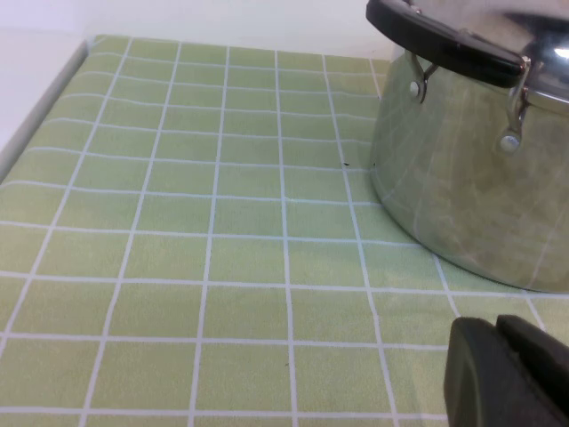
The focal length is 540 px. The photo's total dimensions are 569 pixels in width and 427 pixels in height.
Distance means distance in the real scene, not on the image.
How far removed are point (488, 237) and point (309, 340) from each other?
129 millimetres

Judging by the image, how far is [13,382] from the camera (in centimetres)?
27.4

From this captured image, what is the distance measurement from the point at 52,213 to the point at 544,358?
34.7 centimetres

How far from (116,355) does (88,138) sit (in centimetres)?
22.0

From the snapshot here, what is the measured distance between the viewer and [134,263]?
0.34 m

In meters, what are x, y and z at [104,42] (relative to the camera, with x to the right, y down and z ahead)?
(-0.192, -0.194, 0.587)

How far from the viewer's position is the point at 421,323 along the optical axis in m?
0.33

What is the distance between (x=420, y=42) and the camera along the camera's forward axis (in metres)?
0.24

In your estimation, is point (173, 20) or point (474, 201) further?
point (173, 20)

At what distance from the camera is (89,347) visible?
0.964 feet

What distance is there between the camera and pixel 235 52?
59.7 centimetres

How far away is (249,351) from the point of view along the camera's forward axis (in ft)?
0.99

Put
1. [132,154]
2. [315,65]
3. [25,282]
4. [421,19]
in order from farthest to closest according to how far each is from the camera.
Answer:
[315,65], [132,154], [25,282], [421,19]

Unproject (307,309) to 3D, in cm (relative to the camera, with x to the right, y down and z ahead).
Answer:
(1.6, 5.4, 32.8)

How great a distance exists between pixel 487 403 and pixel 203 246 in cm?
29.4

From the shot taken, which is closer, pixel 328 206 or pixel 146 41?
pixel 328 206

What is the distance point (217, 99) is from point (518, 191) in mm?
304

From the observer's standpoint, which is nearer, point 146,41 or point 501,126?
point 501,126

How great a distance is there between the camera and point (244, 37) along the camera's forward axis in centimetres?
60.3

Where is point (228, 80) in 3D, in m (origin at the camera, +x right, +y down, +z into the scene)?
(-0.053, -0.143, 0.546)

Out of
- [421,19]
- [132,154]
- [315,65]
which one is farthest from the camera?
[315,65]

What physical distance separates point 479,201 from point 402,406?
0.424ft

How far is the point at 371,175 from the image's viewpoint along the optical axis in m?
0.43
